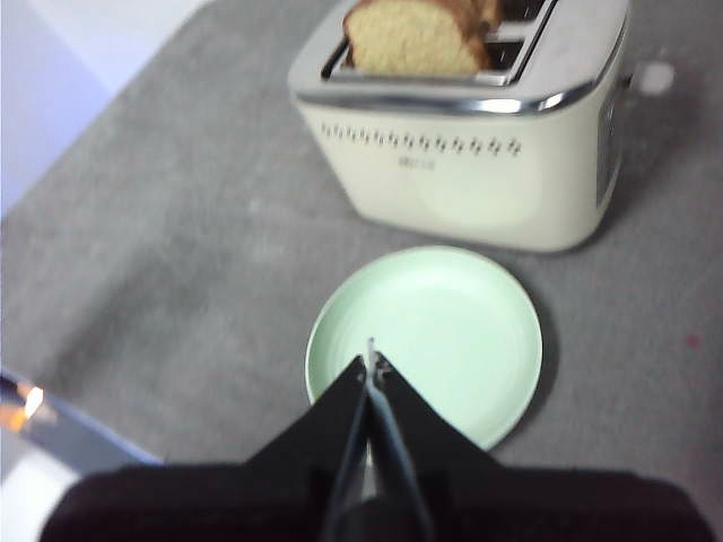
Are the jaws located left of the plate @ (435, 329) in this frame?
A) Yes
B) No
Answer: A
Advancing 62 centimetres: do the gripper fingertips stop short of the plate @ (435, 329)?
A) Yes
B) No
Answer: B
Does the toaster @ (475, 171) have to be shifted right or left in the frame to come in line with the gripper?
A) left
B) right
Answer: A
